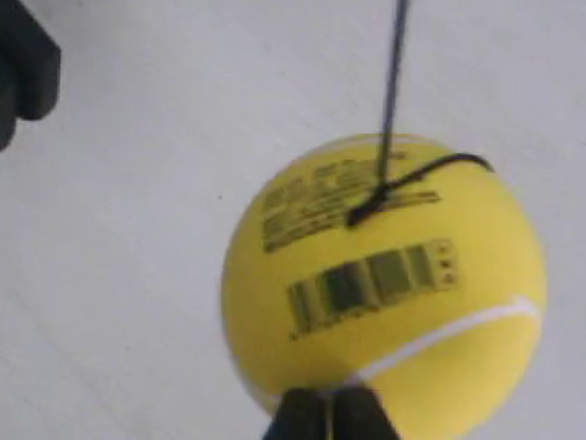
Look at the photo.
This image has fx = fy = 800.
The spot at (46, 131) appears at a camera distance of 27.7 centimeters.
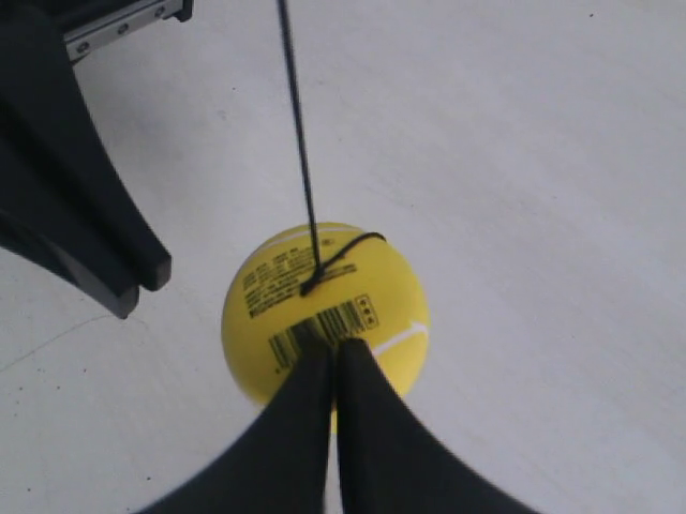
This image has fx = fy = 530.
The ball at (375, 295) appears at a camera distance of 11.7 centimeters.
